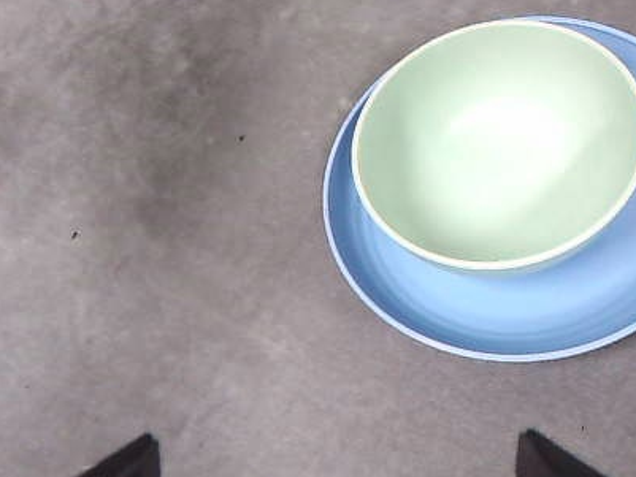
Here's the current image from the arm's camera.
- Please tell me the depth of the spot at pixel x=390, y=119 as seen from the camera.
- 39.1 centimeters
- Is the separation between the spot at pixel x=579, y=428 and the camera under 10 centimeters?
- no
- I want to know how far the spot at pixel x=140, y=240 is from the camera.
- 44.4 centimeters
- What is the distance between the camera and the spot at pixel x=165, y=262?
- 43.2 centimeters
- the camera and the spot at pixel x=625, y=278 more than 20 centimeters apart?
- yes
